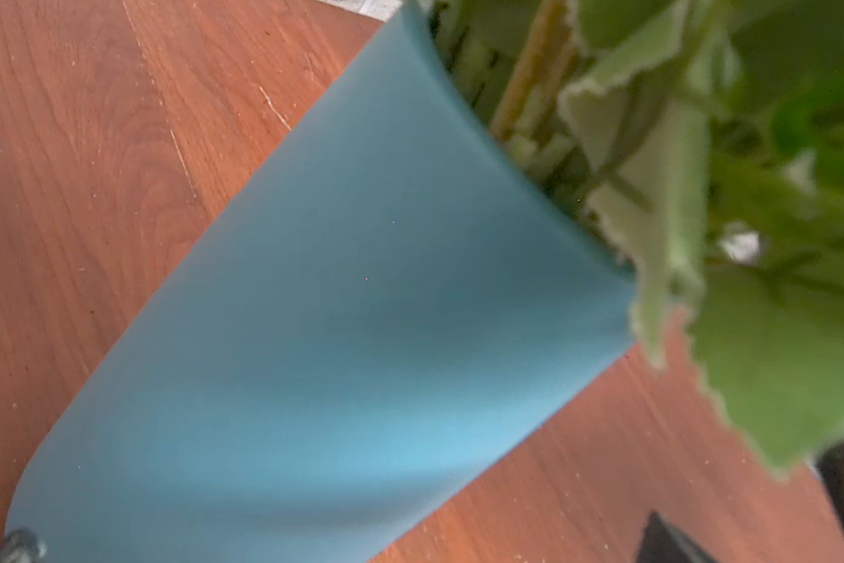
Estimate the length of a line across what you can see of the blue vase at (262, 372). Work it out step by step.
Physical span ≈ 7.6 cm
Edge pixels: (176, 270), (400, 534)
Span in the image = √((400 − 176)² + (534 − 270)²) = 346 px
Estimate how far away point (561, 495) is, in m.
0.37
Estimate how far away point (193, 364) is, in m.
0.13
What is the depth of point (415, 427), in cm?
11.2
